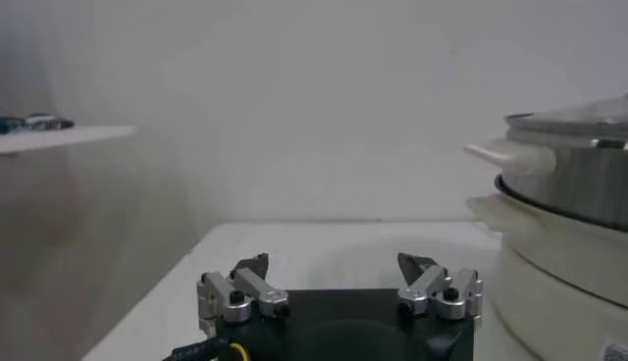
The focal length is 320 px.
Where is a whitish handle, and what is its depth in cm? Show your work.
Pixel: (526, 159)
Opposite edges: (465, 148), (556, 164)
Apparent size = √((556 − 465)² + (164 − 148)²) = 92 px
Actual size ≈ 8.4 cm
Depth = focal length × actual size / apparent size = 320 × 8.4 / 92 = 29.2 cm
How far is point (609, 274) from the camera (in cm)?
23.4
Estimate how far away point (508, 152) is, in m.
0.282
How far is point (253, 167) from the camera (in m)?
0.676
